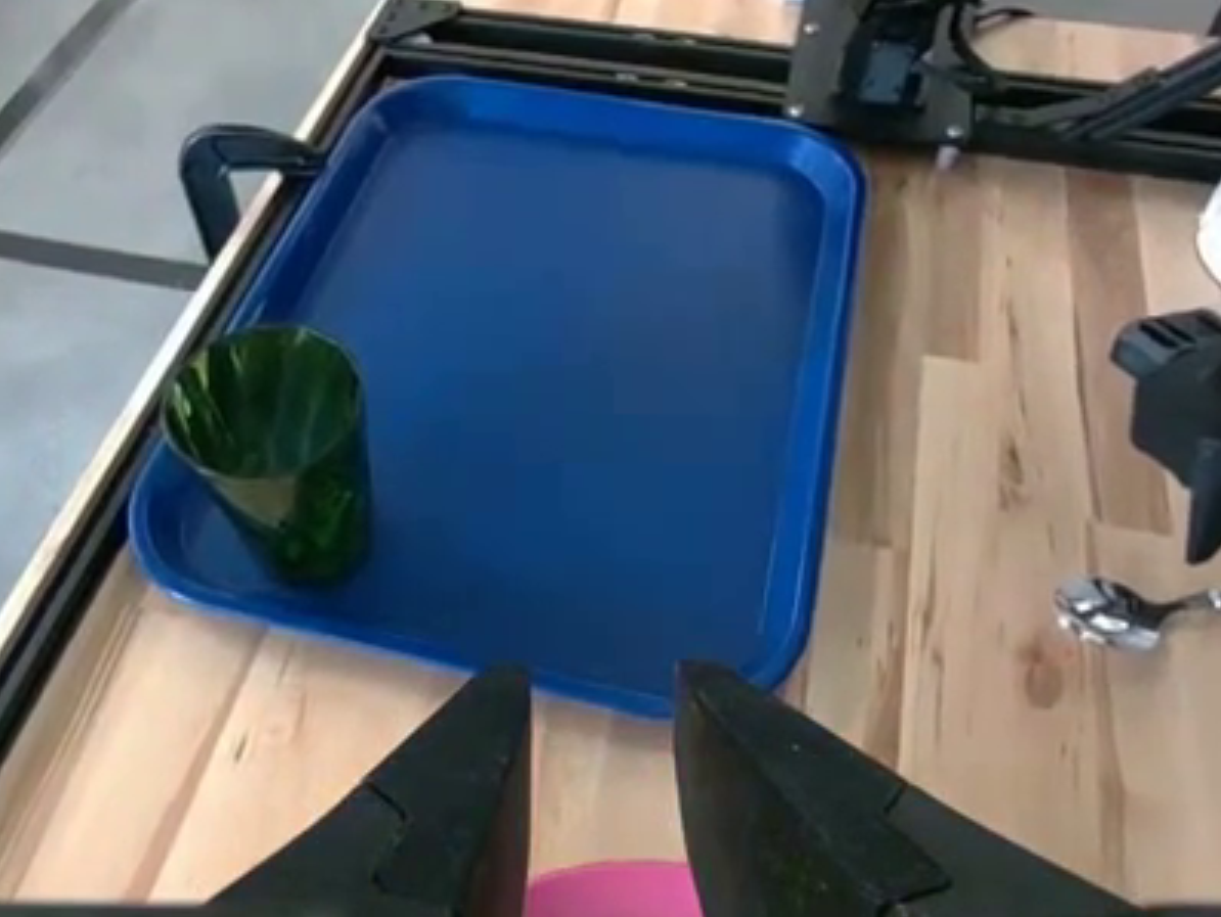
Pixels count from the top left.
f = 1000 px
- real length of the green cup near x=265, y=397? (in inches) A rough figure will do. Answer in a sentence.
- The real-world length of the green cup near x=265, y=397 comes to approximately 5 inches.
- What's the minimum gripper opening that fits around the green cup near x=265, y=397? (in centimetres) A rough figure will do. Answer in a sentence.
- In reality, the green cup near x=265, y=397 is 8 centimetres wide.
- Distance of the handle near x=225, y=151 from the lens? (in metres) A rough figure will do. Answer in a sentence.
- In this image, the depth of the handle near x=225, y=151 is roughly 0.67 metres.
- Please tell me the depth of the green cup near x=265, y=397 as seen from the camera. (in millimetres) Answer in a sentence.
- The estimated depth of the green cup near x=265, y=397 from the camera is 475 millimetres.
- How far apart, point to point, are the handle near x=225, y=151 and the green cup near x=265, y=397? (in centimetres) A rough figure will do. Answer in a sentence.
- The segment joining the handle near x=225, y=151 and the green cup near x=265, y=397 has a length of 28 centimetres.
